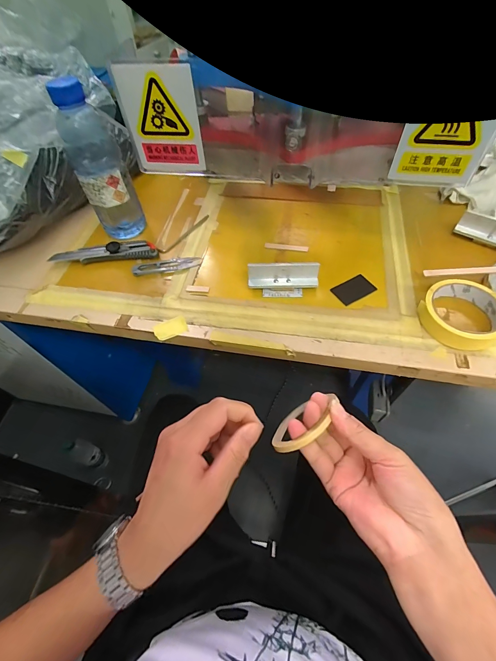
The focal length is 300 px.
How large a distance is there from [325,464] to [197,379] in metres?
1.002

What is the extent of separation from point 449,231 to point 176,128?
0.434 metres

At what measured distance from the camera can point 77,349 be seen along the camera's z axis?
0.824m

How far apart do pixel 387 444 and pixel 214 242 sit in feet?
1.237

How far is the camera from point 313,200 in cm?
54.3

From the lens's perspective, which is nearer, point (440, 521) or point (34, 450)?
point (440, 521)

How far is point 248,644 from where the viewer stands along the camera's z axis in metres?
0.246

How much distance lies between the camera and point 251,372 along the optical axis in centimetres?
123.7

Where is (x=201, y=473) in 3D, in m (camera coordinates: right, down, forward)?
(-0.040, 0.123, 0.263)

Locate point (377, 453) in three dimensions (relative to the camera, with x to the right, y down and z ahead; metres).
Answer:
(0.110, 0.105, 0.260)

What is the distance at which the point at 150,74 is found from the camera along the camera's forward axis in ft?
0.965

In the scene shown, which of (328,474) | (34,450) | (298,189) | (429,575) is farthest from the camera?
(34,450)

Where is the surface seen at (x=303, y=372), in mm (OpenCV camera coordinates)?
(219, 163, 1196)

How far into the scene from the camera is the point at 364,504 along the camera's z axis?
257 millimetres

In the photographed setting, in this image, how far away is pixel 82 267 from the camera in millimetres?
492

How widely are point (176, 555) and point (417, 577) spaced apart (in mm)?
186

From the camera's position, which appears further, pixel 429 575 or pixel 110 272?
pixel 110 272

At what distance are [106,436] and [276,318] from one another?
0.928 meters

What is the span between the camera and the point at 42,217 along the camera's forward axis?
496 mm

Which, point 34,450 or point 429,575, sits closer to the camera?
point 429,575

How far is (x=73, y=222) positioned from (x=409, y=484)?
0.627 meters

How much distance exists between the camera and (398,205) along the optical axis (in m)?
0.523

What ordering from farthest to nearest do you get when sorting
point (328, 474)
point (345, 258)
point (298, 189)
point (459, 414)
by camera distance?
point (459, 414), point (298, 189), point (345, 258), point (328, 474)
